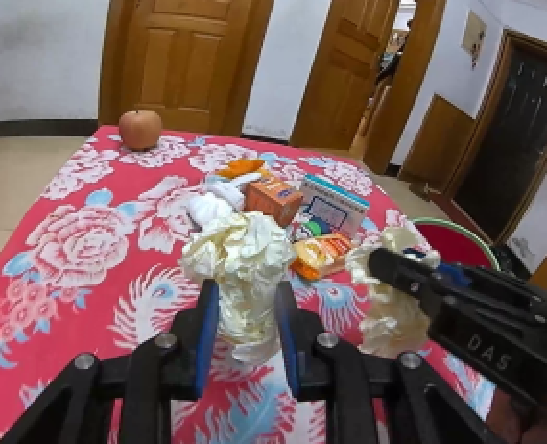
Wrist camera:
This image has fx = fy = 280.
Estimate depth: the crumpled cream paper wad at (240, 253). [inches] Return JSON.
{"result_in": 4.7}
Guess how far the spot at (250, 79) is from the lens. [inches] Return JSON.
{"result_in": 61.0}
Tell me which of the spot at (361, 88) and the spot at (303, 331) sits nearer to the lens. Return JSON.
{"result": "spot at (303, 331)"}
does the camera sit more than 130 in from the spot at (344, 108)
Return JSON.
{"result": false}
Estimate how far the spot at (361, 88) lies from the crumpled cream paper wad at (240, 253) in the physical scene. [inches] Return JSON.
{"result_in": 98.1}
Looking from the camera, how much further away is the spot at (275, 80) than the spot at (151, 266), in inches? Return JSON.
{"result_in": 54.1}
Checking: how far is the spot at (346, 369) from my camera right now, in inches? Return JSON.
{"result_in": 2.5}
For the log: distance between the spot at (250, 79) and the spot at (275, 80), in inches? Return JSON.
{"result_in": 6.5}
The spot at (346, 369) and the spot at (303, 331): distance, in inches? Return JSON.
{"result_in": 0.8}
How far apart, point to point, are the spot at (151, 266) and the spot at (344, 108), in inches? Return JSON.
{"result_in": 92.8}
